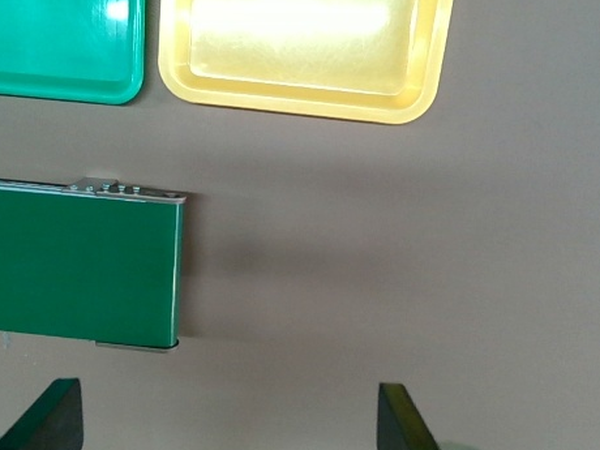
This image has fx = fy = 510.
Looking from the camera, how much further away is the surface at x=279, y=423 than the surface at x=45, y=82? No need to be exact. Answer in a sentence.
Along the optical axis, the surface at x=279, y=423 is offset behind the surface at x=45, y=82 by 129mm.

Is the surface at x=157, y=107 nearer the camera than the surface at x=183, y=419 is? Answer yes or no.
yes

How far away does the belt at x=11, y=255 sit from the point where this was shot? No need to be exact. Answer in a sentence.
The belt at x=11, y=255 is at a depth of 472mm.

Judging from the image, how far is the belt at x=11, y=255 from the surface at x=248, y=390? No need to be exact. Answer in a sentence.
The real-world distance between the belt at x=11, y=255 and the surface at x=248, y=390 is approximately 302mm.

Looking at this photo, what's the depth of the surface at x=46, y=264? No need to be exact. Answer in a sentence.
From the lens, the surface at x=46, y=264 is about 475mm away.

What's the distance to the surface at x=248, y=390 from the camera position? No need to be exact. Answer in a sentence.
The distance between the lens and the surface at x=248, y=390 is 597mm.

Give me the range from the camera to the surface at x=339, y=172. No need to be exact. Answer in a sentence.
The surface at x=339, y=172 is at a depth of 528mm.

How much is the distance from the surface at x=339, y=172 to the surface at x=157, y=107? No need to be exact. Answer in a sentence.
The straight-line distance between the surface at x=339, y=172 and the surface at x=157, y=107 is 200mm.

